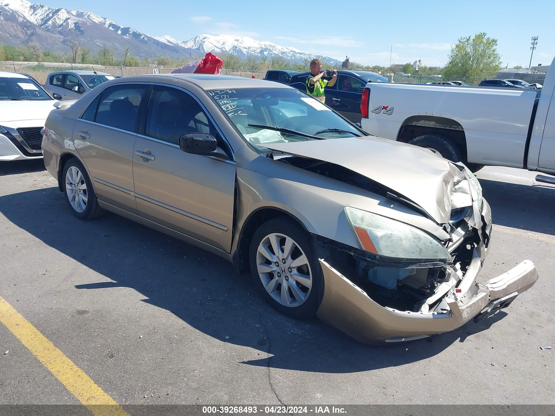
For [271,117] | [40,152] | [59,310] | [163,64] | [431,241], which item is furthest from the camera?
[163,64]

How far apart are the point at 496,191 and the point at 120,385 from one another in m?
6.64

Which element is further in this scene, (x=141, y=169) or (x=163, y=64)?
(x=163, y=64)

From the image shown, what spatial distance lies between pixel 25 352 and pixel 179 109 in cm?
232

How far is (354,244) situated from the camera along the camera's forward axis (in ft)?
8.71

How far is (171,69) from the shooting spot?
3497cm

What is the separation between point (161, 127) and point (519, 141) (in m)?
4.97

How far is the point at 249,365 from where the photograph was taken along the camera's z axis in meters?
2.72

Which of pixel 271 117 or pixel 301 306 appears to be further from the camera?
pixel 271 117

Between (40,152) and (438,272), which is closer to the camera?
(438,272)

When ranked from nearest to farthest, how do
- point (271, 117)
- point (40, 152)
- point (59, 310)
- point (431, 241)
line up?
1. point (431, 241)
2. point (59, 310)
3. point (271, 117)
4. point (40, 152)

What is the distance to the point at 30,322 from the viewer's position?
313 centimetres

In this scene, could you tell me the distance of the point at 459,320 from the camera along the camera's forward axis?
2.65 meters

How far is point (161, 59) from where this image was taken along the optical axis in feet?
192

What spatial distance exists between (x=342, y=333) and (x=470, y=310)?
903 mm

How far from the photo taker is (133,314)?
3266 millimetres

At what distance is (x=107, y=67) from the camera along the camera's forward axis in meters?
29.5

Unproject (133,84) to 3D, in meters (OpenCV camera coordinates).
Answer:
(-1.52, -1.30, 4.43)

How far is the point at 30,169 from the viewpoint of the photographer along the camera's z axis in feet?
25.6

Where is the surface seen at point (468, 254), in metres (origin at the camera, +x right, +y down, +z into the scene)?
(1.52, 0.37, 3.35)

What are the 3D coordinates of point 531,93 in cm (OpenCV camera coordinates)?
(356, -161, 590)

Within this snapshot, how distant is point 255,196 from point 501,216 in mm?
4208

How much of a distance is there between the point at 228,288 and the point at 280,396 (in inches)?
54.3
